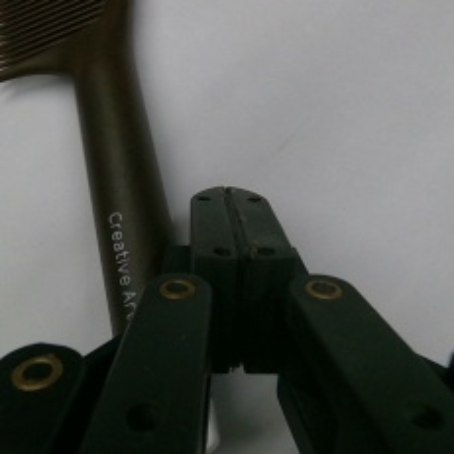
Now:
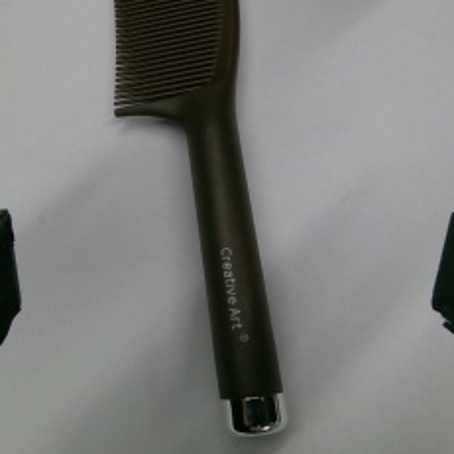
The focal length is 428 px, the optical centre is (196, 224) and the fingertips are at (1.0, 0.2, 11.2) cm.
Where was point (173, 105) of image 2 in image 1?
[55, 54]
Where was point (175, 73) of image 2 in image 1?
[59, 19]
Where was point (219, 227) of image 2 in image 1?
[111, 186]
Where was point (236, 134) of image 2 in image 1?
[134, 77]
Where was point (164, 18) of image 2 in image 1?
out of view
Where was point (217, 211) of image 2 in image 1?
[106, 168]
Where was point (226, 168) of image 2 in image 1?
[118, 116]
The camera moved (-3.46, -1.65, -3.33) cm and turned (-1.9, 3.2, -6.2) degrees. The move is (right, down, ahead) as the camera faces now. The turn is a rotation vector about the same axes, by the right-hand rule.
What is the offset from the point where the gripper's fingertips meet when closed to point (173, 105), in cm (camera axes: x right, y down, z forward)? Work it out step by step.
Same point in image 1: (55, 54)
Lens distortion: small
Corrected for the turn = (55, 54) rotated by (1.9, -3.2, 6.2) degrees = (47, 18)
Disparity in x = 47 - 173 = -126 px
Pixels from centre = 47 - 196 = -149 px
Depth = (focal length * move right - pixels from centre * move ahead) / disparity = (428 * (-3.46) - (-149) * (-3.33)) / (-126) = (-1480.88 - 496.17) / (-126) = -1977.05 / (-126) = 15.7 cm
Right of the camera = (x - centre x) * depth / focal length = (173 - 196) * 15.7 / 428 = -0.8 cm
Down from the camera = (y - centre y) * depth / focal length = (105 - 224) * 15.7 / 428 = -4.4 cm
From the fingertips = (right, down, depth) - fingertips = (-0.8, -4.4, 15.7) - (1.0, 0.2, 11.2) = (-1.8, -4.6, 4.5) cm
Between the fingers? no
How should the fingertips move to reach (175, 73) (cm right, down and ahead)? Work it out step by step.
Same point in image 1: (59, 19)
Lens distortion: small
Corrected for the turn = (59, 19) rotated by (1.9, -3.2, 6.2) degrees = (54, -18)
Disparity in x = 54 - 175 = -121 px
Pixels from centre = 54 - 196 = -142 px
Depth = (focal length * move right - pixels from centre * move ahead) / disparity = (428 * (-3.46) - (-142) * (-3.33)) / (-121) = (-1480.88 - 472.86) / (-121) = -1953.74 / (-121) = 16.1 cm
Right of the camera = (x - centre x) * depth / focal length = (175 - 196) * 16.1 / 428 = -0.8 cm
Down from the camera = (y - centre y) * depth / focal length = (73 - 224) * 16.1 / 428 = -5.7 cm
From the fingertips = (right, down, depth) - fingertips = (-0.8, -5.7, 16.1) - (1.0, 0.2, 11.2) = (-1.8, -5.9, 4.9) cm
Between the fingers? no
